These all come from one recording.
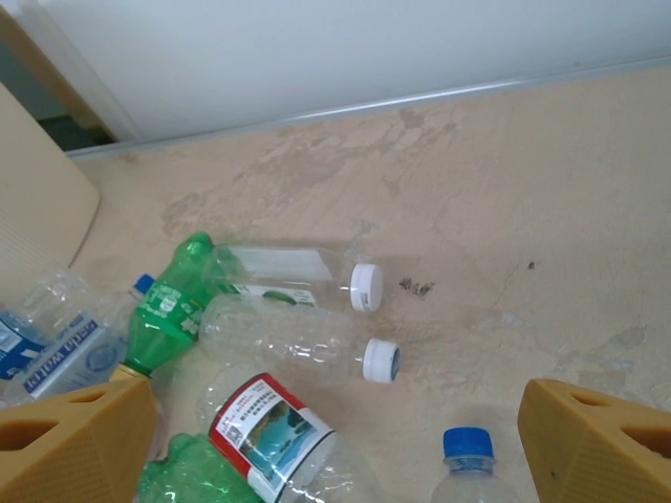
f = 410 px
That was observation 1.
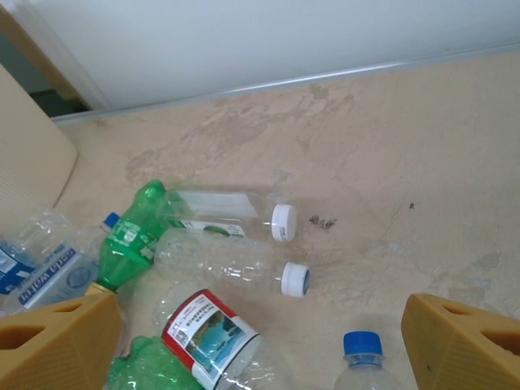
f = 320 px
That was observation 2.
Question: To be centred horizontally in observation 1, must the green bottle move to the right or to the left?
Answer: right

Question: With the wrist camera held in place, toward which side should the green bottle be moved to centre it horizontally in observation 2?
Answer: right

